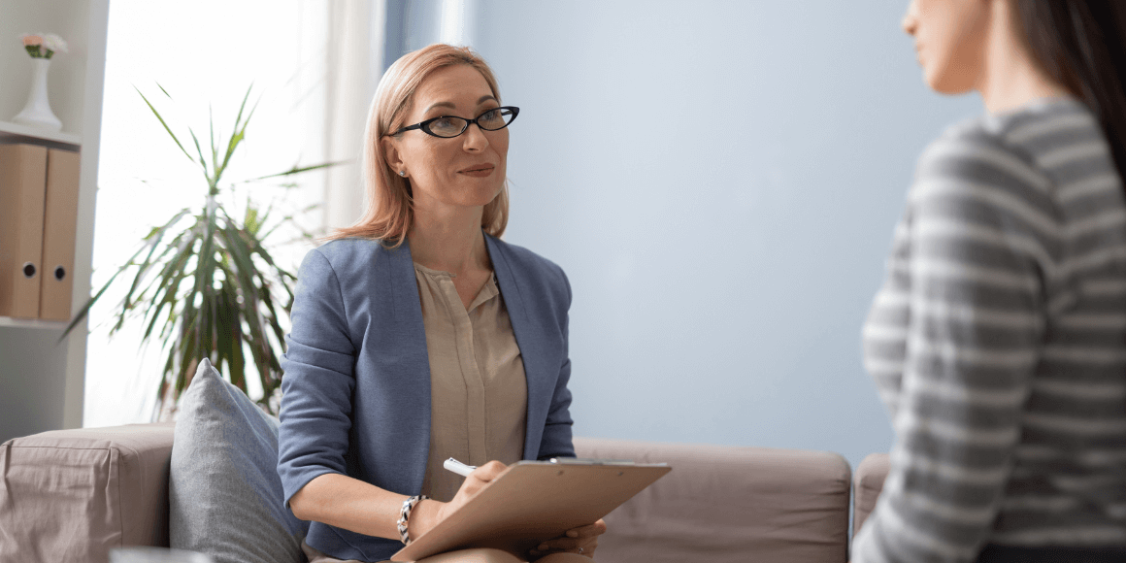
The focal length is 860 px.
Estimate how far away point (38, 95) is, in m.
2.184
